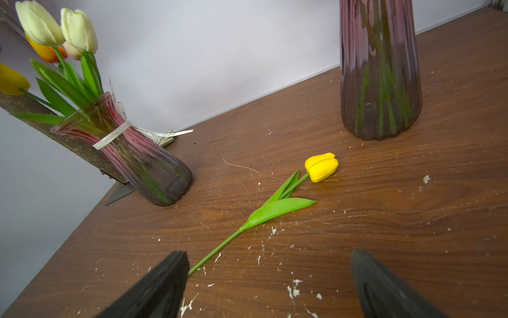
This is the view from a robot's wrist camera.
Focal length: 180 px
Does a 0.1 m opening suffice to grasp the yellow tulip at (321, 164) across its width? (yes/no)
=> yes
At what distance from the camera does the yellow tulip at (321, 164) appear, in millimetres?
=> 249
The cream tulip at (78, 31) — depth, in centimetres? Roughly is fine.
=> 25
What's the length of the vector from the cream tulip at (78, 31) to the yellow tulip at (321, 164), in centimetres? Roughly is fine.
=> 39
